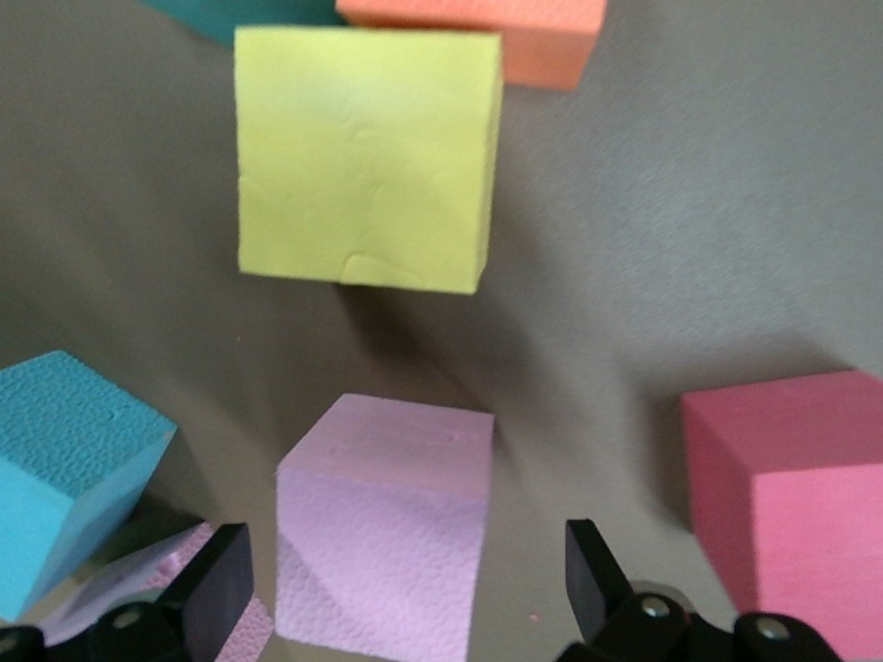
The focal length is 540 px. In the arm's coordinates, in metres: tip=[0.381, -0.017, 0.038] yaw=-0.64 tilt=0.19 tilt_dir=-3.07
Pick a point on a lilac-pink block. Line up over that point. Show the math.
Lilac-pink block: at (384, 486)
Going straight down, the gripper lands at: (409, 527)
Error right in the image ≈ -0.001 m
Error up in the image ≈ 0.025 m
Image right, in the arm's axes = (cos(yaw), sin(yaw)) = (cos(-0.64), sin(-0.64)) = (0.802, -0.597)
Image up, in the arm's axes = (-sin(yaw), cos(yaw)) = (0.597, 0.802)
Move = error right * image right + error up * image up = -0.001 * (0.802, -0.597) + 0.025 * (0.597, 0.802) = (0.014, 0.021) m
Goal = tip + move = (0.381, -0.017) + (0.014, 0.021) = (0.395, 0.004) m
Length of the move = sqrt(0.014^2 + 0.021^2) = 0.025 m
Lined up to begin with (within 0.02 m)? 0.025 >= 0.02, so no
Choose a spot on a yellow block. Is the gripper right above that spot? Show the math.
Yellow block: at (369, 127)
Going straight down, the gripper lands at: (409, 527)
Error right in the image ≈ -0.004 m
Error up in the image ≈ 0.114 m
Image right, in the arm's axes = (cos(yaw), sin(yaw)) = (cos(-0.64), sin(-0.64)) = (0.802, -0.597)
Image up, in the arm's axes = (-sin(yaw), cos(yaw)) = (0.597, 0.802)
Move = error right * image right + error up * image up = -0.004 * (0.802, -0.597) + 0.114 * (0.597, 0.802) = (0.065, 0.094) m
Goal = tip + move = (0.381, -0.017) + (0.065, 0.094) = (0.446, 0.077) m
Length of the move = sqrt(0.065^2 + 0.094^2) = 0.114 m
Lined up (within 0.02 m)? 0.114 >= 0.02, so no
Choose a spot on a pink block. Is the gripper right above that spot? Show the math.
Pink block: at (148, 568)
Going straight down, the gripper lands at: (409, 527)
Error right in the image ≈ -0.104 m
Error up in the image ≈ -0.036 m
Image right, in the arm's axes = (cos(yaw), sin(yaw)) = (cos(-0.64), sin(-0.64)) = (0.802, -0.597)
Image up, in the arm's axes = (-sin(yaw), cos(yaw)) = (0.597, 0.802)
Move = error right * image right + error up * image up = -0.104 * (0.802, -0.597) + (-0.036) * (0.597, 0.802) = (-0.105, 0.033) m
Goal = tip + move = (0.381, -0.017) + (-0.105, 0.033) = (0.276, 0.016) m
Length of the move = sqrt((-0.105)^2 + 0.033^2) = 0.110 m
Lined up (within 0.02 m)? 0.110 >= 0.02, so no
